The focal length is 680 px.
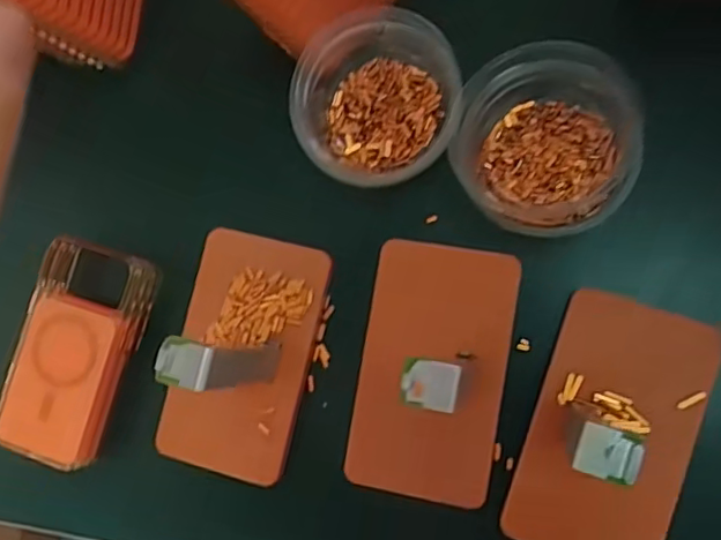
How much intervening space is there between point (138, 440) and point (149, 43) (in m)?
0.311

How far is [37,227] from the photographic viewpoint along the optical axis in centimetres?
53.2

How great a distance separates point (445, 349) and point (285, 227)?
0.187 meters

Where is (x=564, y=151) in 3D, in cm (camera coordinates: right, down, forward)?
(13.3, -7.7, 43.8)

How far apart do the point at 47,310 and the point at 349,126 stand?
0.863 feet

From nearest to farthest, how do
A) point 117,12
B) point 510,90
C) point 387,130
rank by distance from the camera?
point 510,90 < point 387,130 < point 117,12

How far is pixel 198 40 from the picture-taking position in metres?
0.553

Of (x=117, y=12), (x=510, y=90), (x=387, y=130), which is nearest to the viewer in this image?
(x=510, y=90)

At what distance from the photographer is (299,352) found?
487 millimetres

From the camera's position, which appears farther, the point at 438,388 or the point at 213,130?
the point at 213,130

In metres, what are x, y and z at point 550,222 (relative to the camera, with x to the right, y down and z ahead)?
(0.123, -0.031, 0.436)

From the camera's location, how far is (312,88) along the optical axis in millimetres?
471

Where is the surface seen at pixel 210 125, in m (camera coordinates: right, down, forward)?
(-0.124, -0.120, 0.568)

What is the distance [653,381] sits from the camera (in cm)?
43.1

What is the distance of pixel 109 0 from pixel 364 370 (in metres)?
0.338

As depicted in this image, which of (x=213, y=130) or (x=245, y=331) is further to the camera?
(x=213, y=130)

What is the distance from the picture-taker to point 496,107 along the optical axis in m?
0.434

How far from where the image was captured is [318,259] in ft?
1.610

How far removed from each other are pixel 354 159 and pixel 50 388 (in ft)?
0.910

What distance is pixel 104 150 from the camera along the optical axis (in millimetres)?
550

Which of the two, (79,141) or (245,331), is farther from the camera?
(79,141)

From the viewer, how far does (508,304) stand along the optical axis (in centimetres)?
45.9

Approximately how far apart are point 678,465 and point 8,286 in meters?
0.487
